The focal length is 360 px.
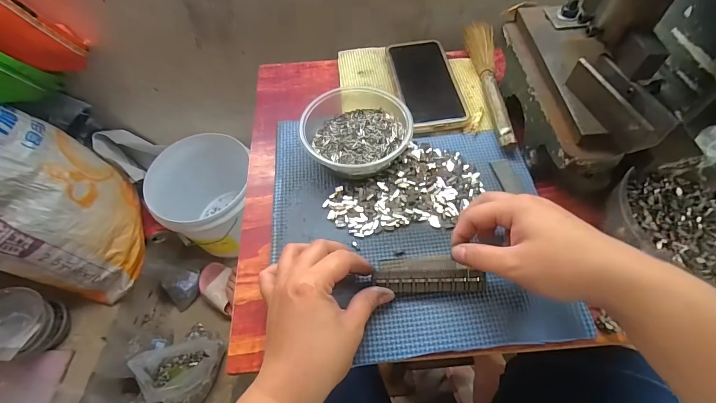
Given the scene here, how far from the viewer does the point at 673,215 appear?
1.103ft

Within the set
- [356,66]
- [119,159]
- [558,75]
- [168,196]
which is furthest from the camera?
[168,196]

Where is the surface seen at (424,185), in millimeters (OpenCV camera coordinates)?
(69, -16, 367)

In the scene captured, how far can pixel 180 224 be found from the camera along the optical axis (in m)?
0.920

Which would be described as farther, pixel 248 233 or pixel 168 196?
pixel 168 196

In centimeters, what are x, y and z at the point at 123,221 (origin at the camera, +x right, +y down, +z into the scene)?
(-54.6, 4.7, 82.7)

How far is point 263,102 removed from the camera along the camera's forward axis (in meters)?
0.471

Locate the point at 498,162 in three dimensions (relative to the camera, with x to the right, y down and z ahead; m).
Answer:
(0.155, -0.043, 0.393)

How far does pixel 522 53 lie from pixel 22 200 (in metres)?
0.879

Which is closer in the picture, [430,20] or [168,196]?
[430,20]

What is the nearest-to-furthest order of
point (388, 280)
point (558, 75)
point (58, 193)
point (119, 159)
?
point (388, 280), point (558, 75), point (58, 193), point (119, 159)

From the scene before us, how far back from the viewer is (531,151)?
0.377m

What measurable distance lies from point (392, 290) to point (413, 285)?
20mm

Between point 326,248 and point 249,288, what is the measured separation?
0.099 metres

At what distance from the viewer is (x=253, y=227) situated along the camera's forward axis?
14.52 inches

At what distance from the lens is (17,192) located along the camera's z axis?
0.666m

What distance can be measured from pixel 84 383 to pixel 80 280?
223mm

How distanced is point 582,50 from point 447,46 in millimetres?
321

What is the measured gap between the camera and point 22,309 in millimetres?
761

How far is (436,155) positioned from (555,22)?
7.77 inches

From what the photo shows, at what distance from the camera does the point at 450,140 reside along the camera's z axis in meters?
0.412

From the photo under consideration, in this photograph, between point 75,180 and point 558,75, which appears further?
point 75,180

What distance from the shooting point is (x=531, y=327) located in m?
0.301
